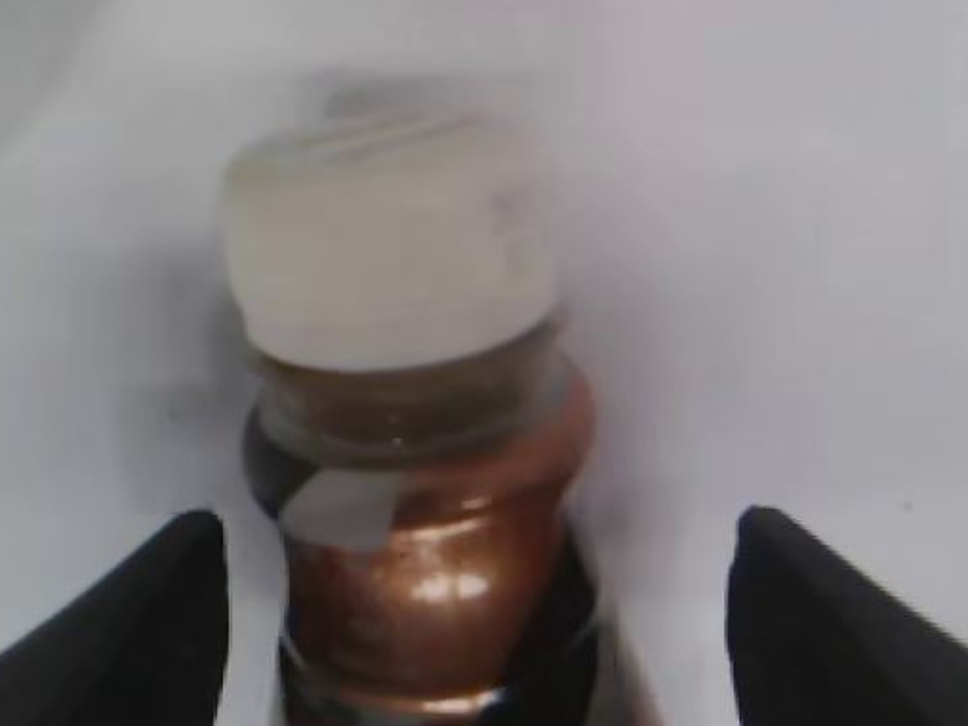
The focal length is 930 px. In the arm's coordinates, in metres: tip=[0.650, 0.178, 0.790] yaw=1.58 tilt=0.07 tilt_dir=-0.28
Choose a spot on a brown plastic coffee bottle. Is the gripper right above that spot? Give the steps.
Brown plastic coffee bottle: at (458, 685)
Going straight down, the gripper lands at: (480, 577)
Gap right in the image ≈ -0.002 m
Gap up in the image ≈ 0.008 m (as if seen from straight overhead; perspective puts the point's pixel below the landing spot)
Image right, in the arm's axes = (cos(yaw), sin(yaw)) = (cos(1.58), sin(1.58)) = (-0.009, 1.000)
Image up, in the arm's axes = (-sin(yaw), cos(yaw)) = (-1.000, -0.009)
Move = gap right · image right + gap up · image up = -0.002 · (-0.009, 1.000) + 0.008 · (-1.000, -0.009) = (-0.008, -0.002) m
Goal = tip + move = (0.650, 0.178) + (-0.008, -0.002) = (0.642, 0.176) m
Length of the move = √((-0.008)² + (-0.002)²) = 0.008 m
Lined up (within 0.02 m)? 0.008 < 0.02, so yes
